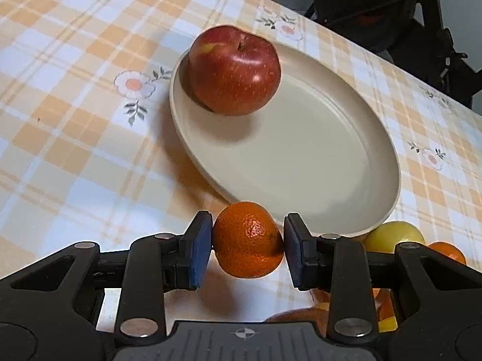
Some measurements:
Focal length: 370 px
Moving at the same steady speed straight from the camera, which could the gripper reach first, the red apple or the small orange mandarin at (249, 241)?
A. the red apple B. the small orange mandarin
B.
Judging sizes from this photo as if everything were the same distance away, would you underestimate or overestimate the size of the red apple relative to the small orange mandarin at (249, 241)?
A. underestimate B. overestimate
A.
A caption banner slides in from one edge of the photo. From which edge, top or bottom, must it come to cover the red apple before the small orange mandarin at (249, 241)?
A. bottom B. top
B.
